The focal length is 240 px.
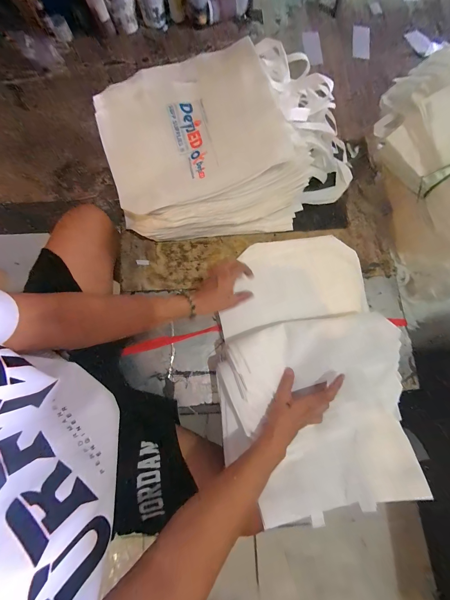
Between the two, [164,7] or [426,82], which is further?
[164,7]

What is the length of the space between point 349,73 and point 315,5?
501 millimetres

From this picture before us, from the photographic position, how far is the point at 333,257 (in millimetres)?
623

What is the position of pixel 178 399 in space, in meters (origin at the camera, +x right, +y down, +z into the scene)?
(-0.116, 0.247, 0.589)

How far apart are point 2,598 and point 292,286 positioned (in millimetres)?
591

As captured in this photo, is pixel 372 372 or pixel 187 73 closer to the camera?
pixel 372 372

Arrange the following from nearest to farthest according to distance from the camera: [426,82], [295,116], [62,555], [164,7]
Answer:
[62,555] → [295,116] → [426,82] → [164,7]

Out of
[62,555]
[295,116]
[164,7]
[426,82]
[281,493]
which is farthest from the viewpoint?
[164,7]

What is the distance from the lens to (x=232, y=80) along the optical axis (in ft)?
1.932

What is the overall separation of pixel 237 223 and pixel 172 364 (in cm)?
40.8

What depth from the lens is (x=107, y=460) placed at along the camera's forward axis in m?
0.292

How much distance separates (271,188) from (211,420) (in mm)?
578

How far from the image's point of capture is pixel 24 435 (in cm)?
24.9

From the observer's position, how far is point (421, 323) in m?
0.930

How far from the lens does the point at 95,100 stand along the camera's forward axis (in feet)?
1.949

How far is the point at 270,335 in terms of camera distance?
0.526 metres

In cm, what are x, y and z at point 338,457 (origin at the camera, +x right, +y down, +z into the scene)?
(21.7, 30.1, 45.5)

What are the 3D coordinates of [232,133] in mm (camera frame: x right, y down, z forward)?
(20, -409, 583)

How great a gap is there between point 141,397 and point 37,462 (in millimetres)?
345

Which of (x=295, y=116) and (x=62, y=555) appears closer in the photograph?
(x=62, y=555)

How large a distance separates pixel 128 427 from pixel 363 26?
248.0 centimetres

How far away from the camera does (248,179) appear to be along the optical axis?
1.756 feet

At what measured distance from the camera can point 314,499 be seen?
419 mm
